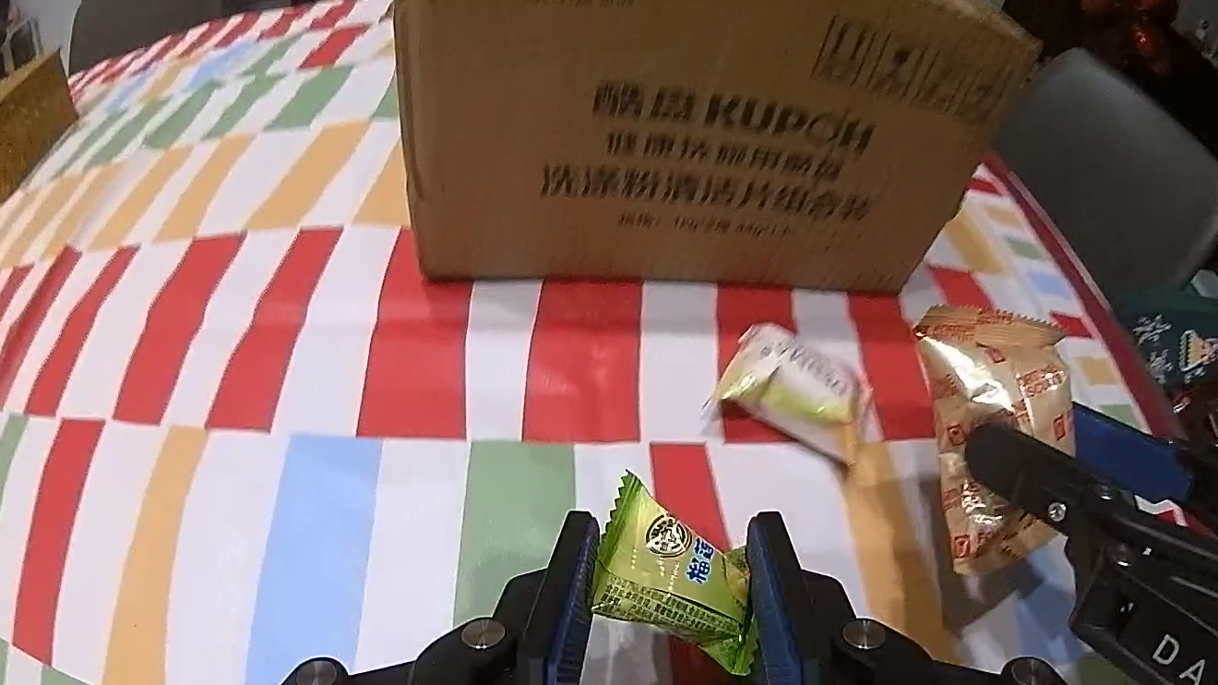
So if the open-topped cardboard box at [680, 127] were to go to where the pale white-green packet at [795, 390] is, what's that move in the camera's left/right, up/down and forward/back? No need to be exact. Right: 41 millimetres, down: 91 millimetres, forward: 15 millimetres
If the small green snack packet at [671, 580] is your reference, is the pale white-green packet at [795, 390] up or down in this image? Up
In terms of width, is the pale white-green packet at [795, 390] larger than 70 millimetres? No
Imagine the robot picked up the open-topped cardboard box at [680, 127] and placed it at the small green snack packet at [671, 580]. Would it have moved the object closer to the camera or farther from the camera? Closer
